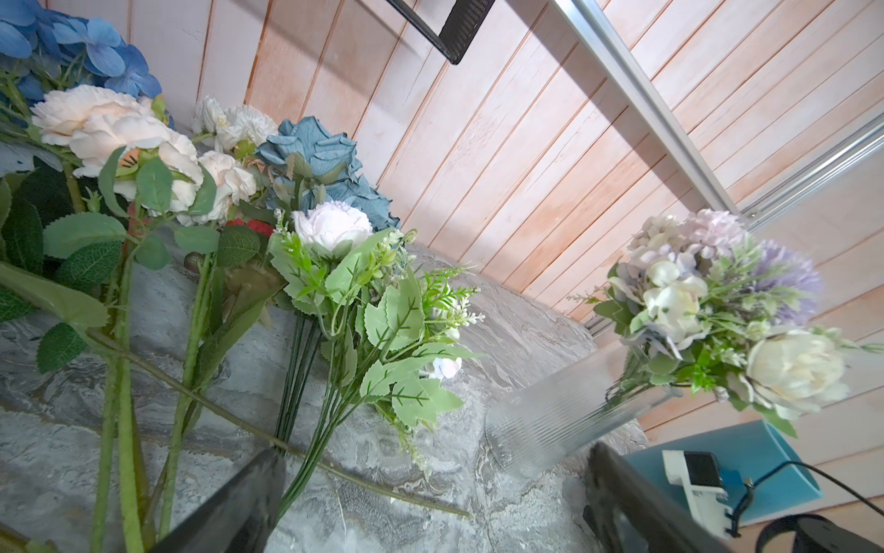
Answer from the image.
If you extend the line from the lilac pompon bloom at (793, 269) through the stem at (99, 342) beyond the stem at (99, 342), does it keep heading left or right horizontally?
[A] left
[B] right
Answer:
[A]
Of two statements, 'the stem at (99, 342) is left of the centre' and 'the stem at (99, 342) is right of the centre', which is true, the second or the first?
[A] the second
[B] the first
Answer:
[B]
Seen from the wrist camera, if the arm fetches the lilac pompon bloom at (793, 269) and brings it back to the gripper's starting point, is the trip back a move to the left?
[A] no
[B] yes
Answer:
[B]
